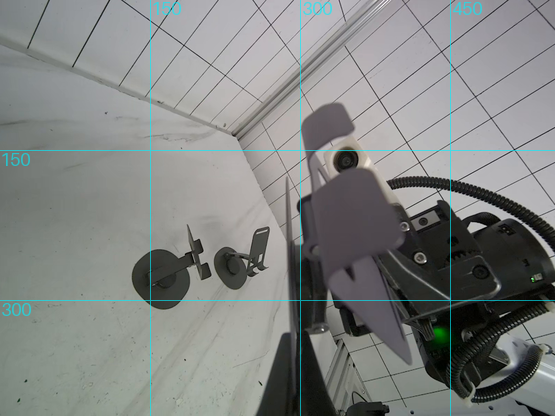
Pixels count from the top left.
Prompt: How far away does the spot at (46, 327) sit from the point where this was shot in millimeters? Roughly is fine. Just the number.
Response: 239

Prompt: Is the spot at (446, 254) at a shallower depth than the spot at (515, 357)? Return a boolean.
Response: True

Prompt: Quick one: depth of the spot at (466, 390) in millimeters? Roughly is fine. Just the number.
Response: 195

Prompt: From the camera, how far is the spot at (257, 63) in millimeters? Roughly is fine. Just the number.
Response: 633

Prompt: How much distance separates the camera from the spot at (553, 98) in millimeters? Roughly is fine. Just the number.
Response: 478

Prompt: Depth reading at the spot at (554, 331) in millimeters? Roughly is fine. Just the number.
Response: 477

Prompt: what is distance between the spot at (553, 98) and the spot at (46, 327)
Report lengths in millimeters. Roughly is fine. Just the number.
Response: 914

